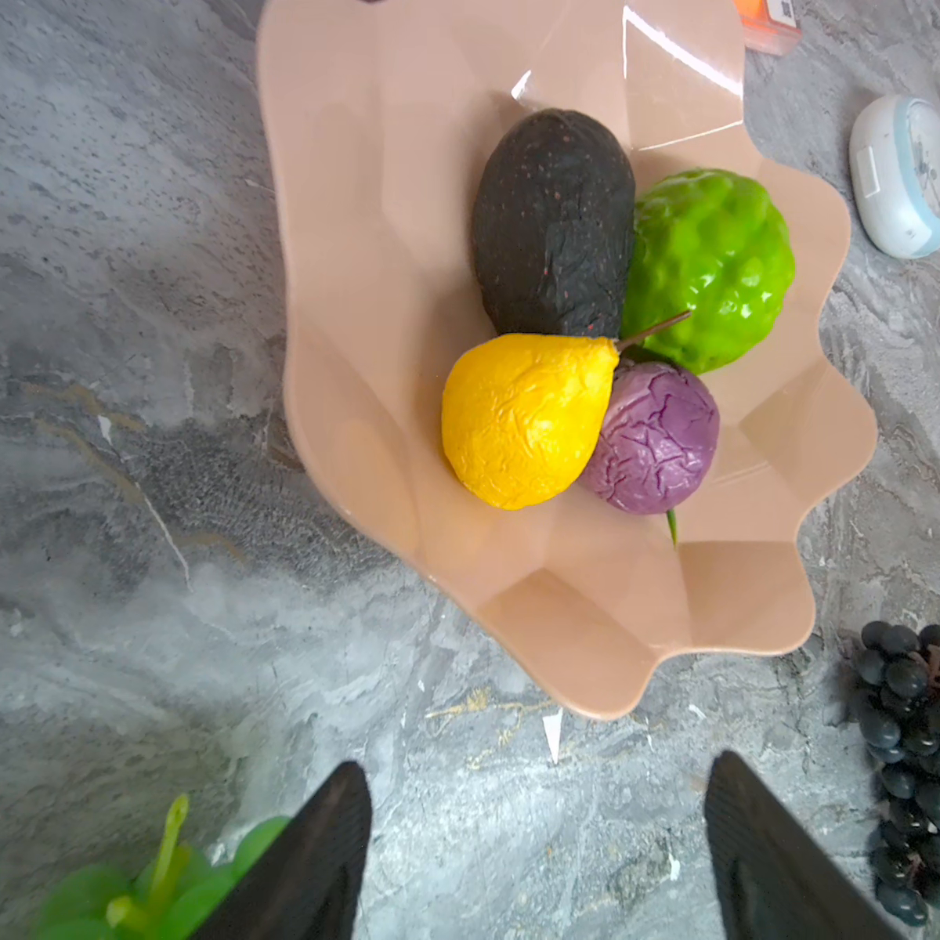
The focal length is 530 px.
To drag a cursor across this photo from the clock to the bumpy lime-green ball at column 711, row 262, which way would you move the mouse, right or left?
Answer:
left
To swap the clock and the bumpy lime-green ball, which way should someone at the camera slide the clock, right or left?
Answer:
left
